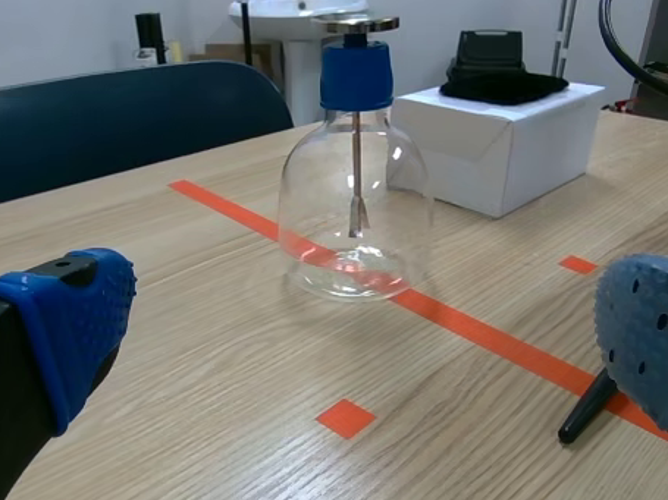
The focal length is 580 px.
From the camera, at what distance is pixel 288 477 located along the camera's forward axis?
22.5 centimetres

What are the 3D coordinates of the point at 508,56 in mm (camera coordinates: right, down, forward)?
(713, -791, 2434)

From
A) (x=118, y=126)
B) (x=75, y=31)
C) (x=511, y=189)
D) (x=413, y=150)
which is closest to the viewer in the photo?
(x=413, y=150)

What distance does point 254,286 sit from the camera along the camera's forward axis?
36.0cm

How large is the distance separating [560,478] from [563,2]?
3001mm

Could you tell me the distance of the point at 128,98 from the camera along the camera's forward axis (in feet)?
2.00

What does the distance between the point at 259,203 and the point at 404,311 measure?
0.20 m

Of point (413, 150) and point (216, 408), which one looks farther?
point (413, 150)

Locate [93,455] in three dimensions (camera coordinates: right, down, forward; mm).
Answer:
(-101, 86, 233)

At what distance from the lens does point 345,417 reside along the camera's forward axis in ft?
0.84

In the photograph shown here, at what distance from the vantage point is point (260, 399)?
26.6 centimetres

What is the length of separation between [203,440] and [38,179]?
397 millimetres

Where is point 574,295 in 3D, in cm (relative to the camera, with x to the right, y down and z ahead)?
(14.5, 2.8, 35.3)

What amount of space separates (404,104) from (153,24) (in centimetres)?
155.4

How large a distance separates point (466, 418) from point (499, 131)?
0.800 feet

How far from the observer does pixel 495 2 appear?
106.94 inches

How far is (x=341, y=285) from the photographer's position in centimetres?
33.3

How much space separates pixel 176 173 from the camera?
1.812 ft

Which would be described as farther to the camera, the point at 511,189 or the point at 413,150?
the point at 511,189

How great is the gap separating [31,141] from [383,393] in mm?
443

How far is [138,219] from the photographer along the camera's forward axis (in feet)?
1.49

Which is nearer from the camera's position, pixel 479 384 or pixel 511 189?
pixel 479 384

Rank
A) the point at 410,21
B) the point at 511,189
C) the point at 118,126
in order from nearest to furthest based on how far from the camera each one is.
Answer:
the point at 511,189
the point at 118,126
the point at 410,21
